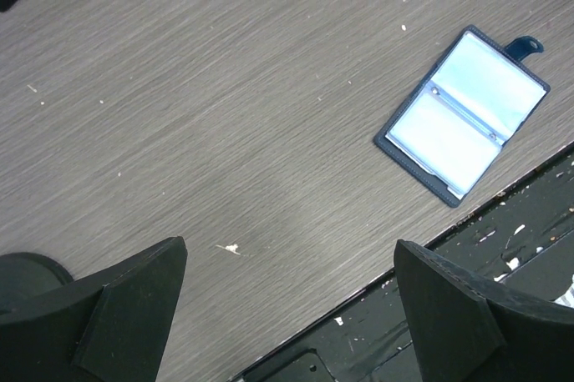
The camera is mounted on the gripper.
- Along its longest axis, how long is the card holder?
- 17.0 cm
- What's the depth to the card holder?
- 34.3 cm
- How wide is the card holder, so I know how far to open the claw?
- 9.9 cm
